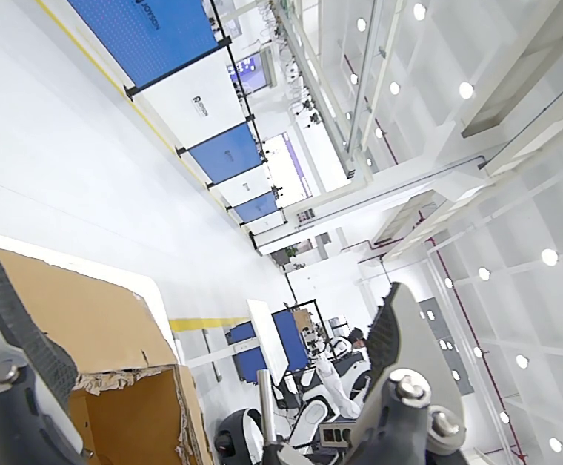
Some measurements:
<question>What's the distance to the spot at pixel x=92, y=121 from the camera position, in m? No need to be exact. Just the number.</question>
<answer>2.4</answer>
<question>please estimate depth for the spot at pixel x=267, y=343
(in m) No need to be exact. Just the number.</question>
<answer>2.4</answer>
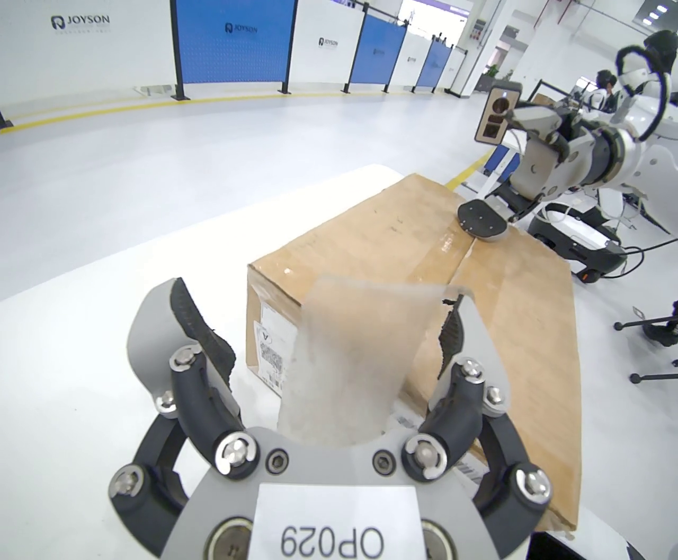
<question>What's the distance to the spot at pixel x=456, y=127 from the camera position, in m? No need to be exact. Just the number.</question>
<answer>4.2</answer>
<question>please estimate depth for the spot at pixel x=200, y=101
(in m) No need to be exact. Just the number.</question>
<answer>2.4</answer>
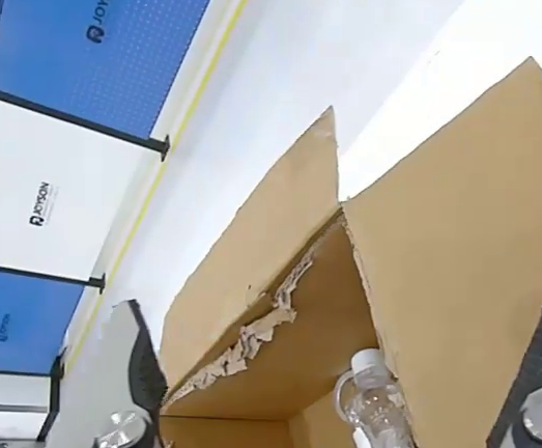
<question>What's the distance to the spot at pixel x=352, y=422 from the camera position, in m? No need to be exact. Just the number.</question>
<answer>0.4</answer>
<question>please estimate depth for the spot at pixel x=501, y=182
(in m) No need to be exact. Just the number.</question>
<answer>0.2</answer>
